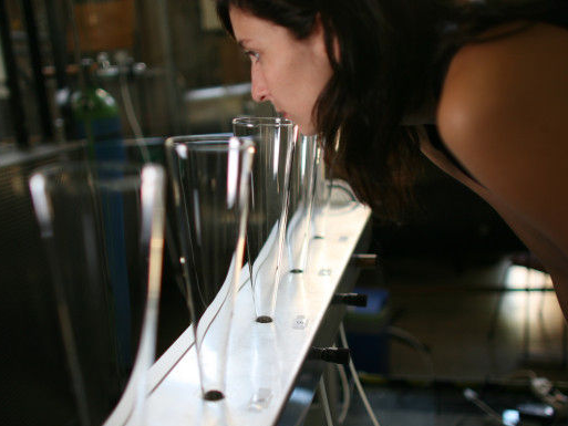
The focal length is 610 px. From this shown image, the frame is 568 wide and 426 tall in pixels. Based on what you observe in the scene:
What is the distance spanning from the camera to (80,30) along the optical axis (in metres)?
3.31

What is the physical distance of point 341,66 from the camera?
2.36ft

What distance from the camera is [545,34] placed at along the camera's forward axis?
0.58 meters

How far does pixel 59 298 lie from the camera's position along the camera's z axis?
44cm

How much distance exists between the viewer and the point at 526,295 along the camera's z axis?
3091 mm

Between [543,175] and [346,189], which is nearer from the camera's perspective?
[543,175]

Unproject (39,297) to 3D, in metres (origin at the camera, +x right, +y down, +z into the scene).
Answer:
(-0.93, 0.32, 2.29)

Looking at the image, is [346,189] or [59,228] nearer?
[59,228]

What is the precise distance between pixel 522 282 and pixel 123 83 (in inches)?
98.9

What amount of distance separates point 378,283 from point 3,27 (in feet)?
6.75

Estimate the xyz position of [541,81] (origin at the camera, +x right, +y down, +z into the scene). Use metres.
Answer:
(0.23, -0.11, 0.53)

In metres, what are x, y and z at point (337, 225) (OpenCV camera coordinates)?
(0.13, 0.03, 1.46)

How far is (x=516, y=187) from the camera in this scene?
1.77 ft

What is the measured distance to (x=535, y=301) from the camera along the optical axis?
3154 mm

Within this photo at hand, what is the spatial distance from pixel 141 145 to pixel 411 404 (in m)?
2.06

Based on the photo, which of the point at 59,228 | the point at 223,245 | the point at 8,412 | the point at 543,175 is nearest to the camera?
the point at 59,228

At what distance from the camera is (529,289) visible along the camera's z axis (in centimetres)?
271

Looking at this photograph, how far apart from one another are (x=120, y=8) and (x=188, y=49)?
22.2 inches

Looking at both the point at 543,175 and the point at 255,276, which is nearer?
the point at 543,175

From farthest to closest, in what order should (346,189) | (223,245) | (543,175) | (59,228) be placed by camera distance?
(346,189)
(223,245)
(543,175)
(59,228)

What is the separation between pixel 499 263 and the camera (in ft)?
11.0

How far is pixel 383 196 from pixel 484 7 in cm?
36

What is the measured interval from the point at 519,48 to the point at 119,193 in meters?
0.38
